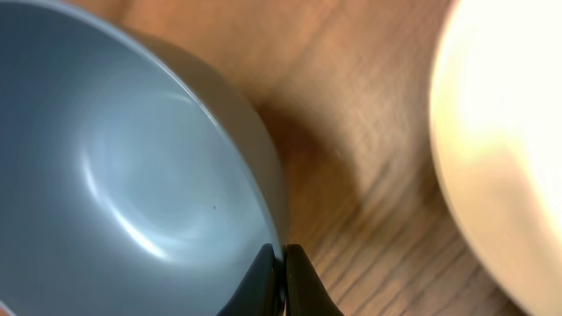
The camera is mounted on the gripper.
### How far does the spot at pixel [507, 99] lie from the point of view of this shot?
The spot at pixel [507, 99] sits about 14cm away.

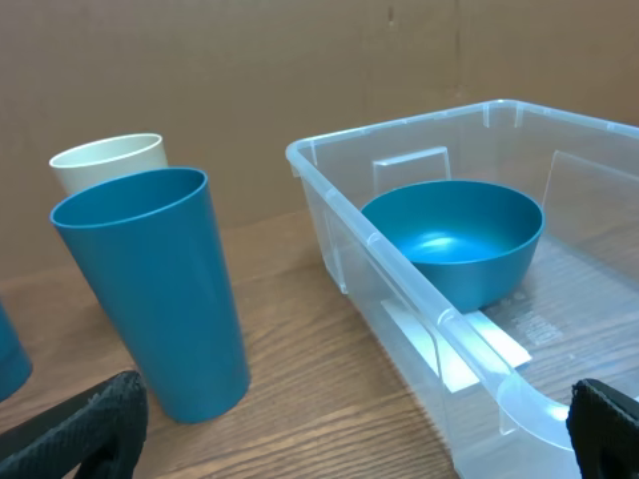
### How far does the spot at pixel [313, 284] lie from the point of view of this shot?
The spot at pixel [313, 284] sits about 46cm away.

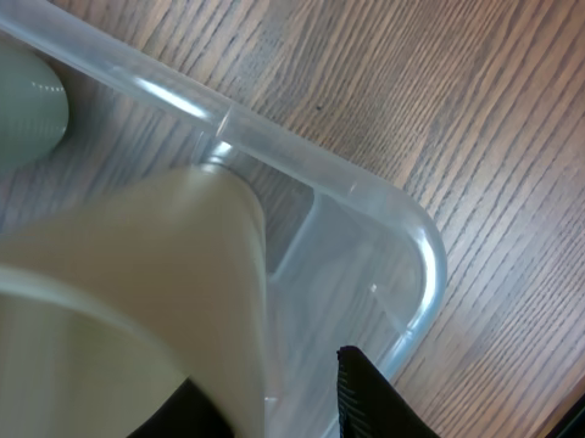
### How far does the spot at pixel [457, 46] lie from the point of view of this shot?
The spot at pixel [457, 46] sits about 22cm away.

